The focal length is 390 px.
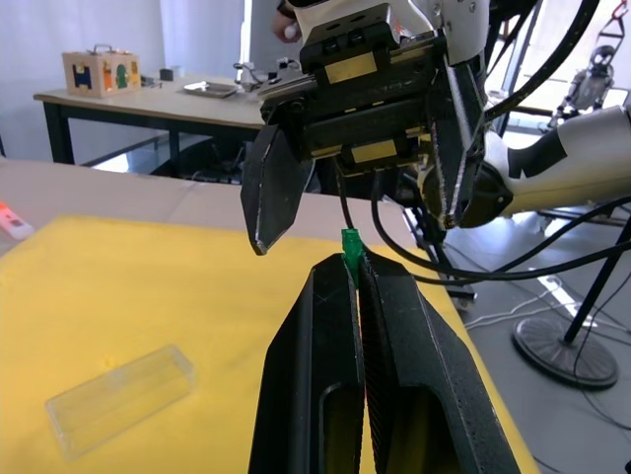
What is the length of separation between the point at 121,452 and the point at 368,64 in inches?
10.72

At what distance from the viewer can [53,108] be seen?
1100 millimetres

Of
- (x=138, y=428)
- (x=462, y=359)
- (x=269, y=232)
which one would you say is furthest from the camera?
(x=138, y=428)

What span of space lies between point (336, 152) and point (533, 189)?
0.212 metres

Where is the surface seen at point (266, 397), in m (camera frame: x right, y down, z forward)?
(-0.008, 0.026, 0.061)

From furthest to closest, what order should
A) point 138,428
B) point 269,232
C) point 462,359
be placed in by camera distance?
point 138,428, point 269,232, point 462,359

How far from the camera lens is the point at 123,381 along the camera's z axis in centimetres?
29.6

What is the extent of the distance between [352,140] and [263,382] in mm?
126

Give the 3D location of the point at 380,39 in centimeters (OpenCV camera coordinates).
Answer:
(2.4, -7.2, 14.1)

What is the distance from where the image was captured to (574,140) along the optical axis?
0.294 m

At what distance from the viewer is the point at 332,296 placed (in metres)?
0.075

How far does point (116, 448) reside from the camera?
0.823 ft

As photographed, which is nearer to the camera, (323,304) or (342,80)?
(323,304)

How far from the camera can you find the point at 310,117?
0.167 meters

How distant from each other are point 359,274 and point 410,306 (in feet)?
0.070

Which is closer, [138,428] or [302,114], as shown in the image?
[302,114]

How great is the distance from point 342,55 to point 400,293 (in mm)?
108

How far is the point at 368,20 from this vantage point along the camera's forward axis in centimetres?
14.7

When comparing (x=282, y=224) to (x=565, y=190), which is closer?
(x=282, y=224)

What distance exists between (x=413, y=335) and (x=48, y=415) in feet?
0.993

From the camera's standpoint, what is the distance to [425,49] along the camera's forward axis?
0.464 feet

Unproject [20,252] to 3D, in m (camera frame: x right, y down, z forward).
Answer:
(-0.339, 0.019, 0.441)

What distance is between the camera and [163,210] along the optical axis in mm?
601
